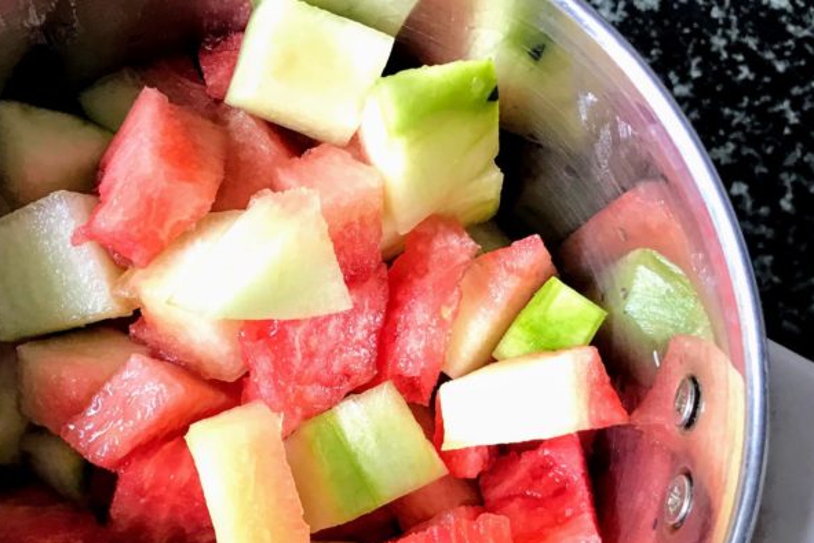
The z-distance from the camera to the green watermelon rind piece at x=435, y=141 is 25 cm.
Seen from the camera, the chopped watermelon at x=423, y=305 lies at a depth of 26 cm.
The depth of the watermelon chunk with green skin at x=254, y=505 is 25 cm.
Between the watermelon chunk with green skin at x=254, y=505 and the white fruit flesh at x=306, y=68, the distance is 6 cm.
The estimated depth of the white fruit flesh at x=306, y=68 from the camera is 26 cm.
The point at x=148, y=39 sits 27 cm from the camera.
